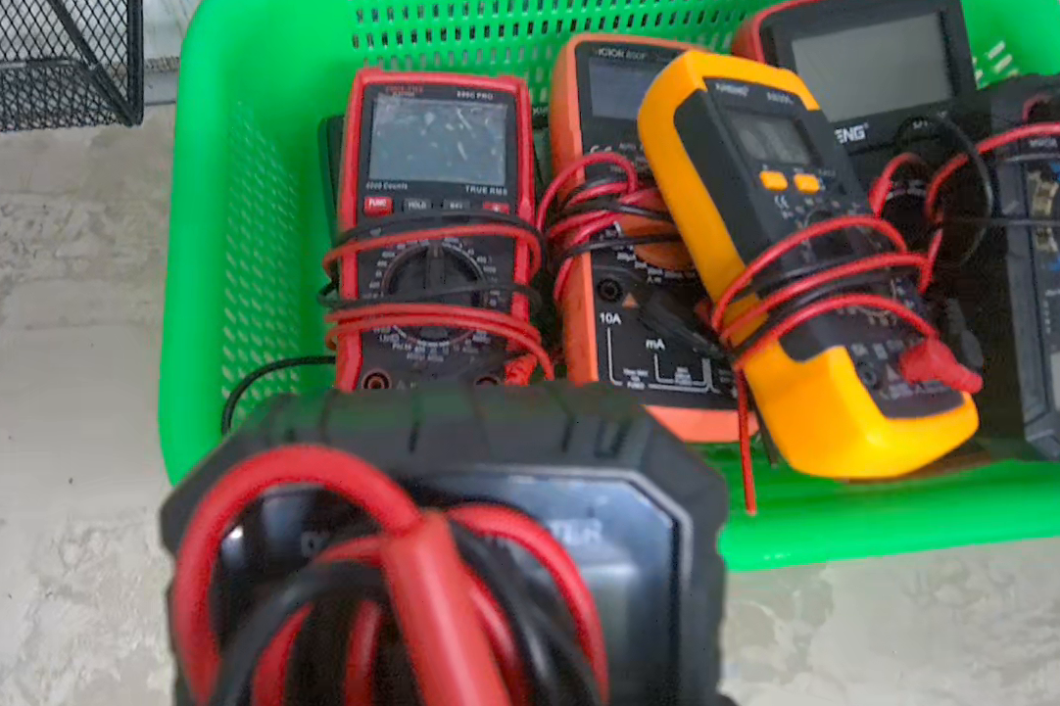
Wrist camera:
Q: How long is the multimeter located at 857,379 from one end to the other? Roughly is fine. Use a full sentence.
A: Judging from the image, the multimeter located at 857,379 is about 14 centimeters long.
Q: Is the multimeter located at 857,379 more than 3 centimeters wide, edge to edge? Write 1 for yes and 0 for no.
A: 1
Q: What distance separates the multimeter located at 857,379 from the camera? Roughly is fine. Use a full sentence.
A: The scene depth at the multimeter located at 857,379 is 18 centimeters.
